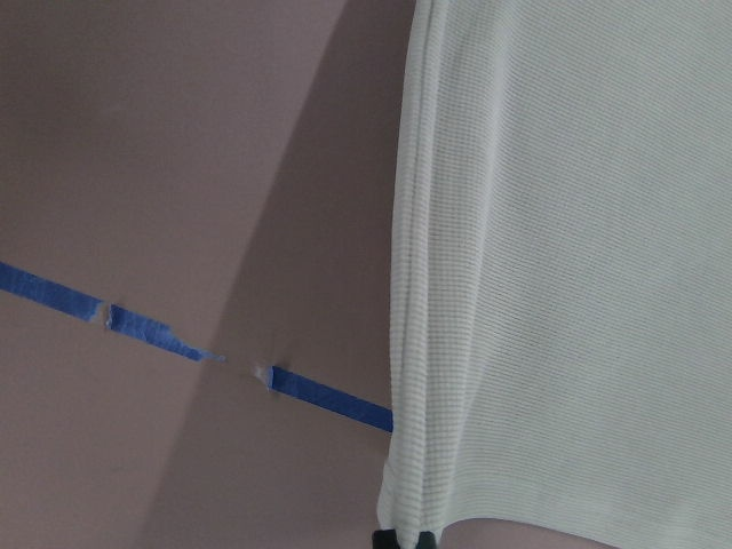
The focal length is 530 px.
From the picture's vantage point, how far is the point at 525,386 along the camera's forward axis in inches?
9.81

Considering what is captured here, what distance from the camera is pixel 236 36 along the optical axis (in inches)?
8.59

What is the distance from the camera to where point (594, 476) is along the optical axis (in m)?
0.263

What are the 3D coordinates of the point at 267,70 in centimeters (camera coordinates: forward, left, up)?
(22.2, 4.2, 8.7)

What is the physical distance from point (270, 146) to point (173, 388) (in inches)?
4.35

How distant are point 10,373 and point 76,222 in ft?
0.214

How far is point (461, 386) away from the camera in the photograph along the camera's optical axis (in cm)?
18.3

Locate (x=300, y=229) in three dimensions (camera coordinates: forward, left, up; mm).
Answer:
(233, 29, 21)

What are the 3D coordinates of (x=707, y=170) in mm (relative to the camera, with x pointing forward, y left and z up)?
(274, -176, 55)

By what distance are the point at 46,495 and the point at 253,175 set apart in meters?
0.158

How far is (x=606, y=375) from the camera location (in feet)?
0.864

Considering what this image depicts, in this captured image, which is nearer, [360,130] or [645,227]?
[360,130]

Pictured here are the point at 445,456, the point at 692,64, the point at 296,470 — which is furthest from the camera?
the point at 692,64

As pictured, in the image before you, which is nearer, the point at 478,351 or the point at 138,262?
the point at 138,262

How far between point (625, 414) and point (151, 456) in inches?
8.87

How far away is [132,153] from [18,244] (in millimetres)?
56

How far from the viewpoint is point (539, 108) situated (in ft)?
0.814

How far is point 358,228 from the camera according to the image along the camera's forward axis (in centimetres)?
23.9

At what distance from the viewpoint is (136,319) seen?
0.218m

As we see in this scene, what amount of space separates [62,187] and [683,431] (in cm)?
31.5

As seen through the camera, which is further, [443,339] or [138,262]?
[138,262]

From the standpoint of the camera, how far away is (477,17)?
23.0cm

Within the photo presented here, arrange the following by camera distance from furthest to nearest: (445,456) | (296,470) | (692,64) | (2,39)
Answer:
(692,64) > (296,470) > (2,39) > (445,456)
